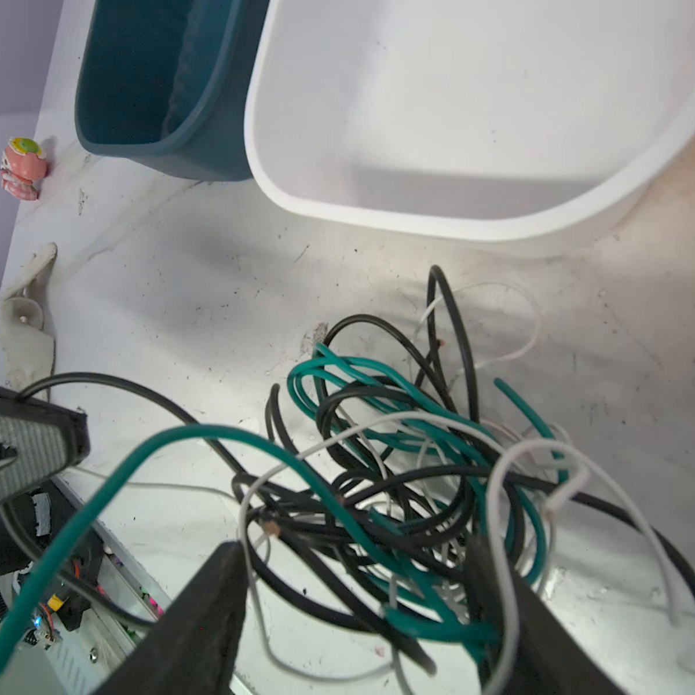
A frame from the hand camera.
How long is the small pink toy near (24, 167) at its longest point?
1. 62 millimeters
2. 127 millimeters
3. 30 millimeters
1
